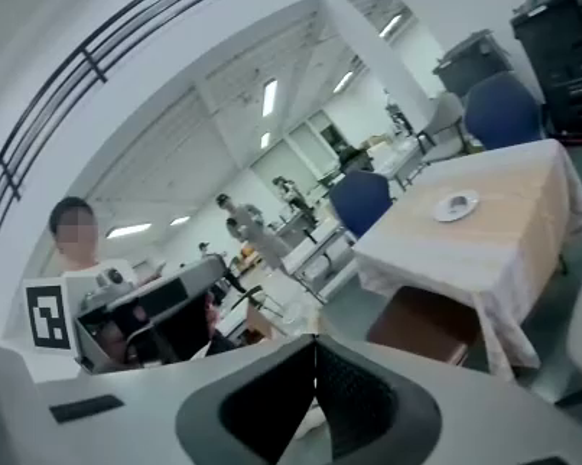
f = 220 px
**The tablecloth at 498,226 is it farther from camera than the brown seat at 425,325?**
No.

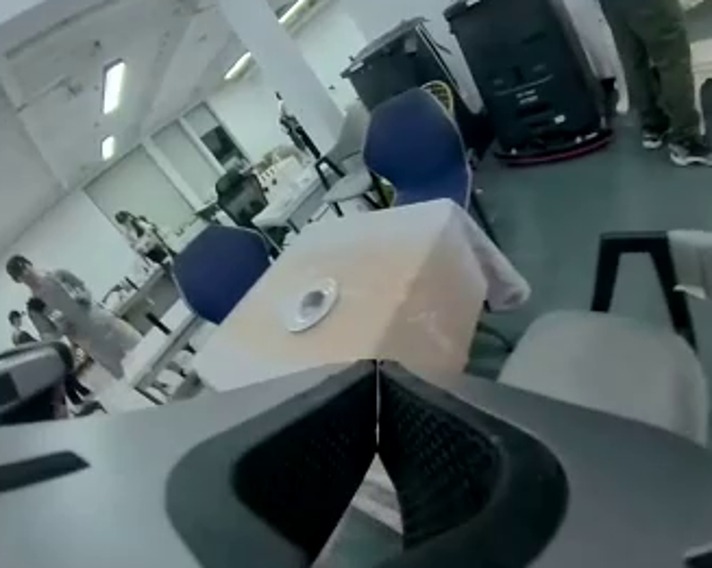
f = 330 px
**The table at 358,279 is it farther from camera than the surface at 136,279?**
No.

